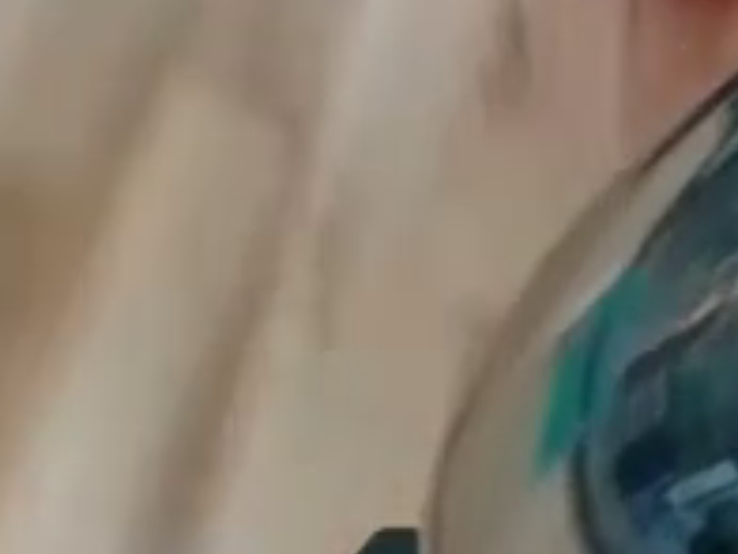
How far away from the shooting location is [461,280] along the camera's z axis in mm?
347

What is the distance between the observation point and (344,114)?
0.365m

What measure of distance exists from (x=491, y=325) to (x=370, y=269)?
37 mm

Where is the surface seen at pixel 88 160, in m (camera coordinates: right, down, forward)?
(-0.075, -0.030, 0.325)

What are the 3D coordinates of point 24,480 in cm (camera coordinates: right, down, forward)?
(-7.8, 4.6, 27.3)

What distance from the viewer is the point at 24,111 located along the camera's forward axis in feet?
1.070

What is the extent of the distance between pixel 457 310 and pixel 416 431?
0.136 ft

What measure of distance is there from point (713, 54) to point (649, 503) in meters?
0.394

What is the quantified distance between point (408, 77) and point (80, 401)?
0.503 feet

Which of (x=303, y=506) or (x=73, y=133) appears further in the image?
(x=73, y=133)

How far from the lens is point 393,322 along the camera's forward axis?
0.332 m

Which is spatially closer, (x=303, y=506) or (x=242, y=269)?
(x=303, y=506)

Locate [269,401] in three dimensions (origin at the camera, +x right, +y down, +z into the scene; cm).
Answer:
(-2.5, 3.2, 30.6)

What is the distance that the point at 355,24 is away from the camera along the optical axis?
386 millimetres

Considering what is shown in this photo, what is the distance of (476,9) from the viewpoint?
40.8 centimetres

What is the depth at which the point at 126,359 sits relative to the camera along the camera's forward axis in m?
0.298

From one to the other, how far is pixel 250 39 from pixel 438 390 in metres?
0.121

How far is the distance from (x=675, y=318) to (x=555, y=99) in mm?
337

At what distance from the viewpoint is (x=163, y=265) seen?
0.316 meters

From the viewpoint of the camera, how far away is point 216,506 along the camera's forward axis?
28.6 cm
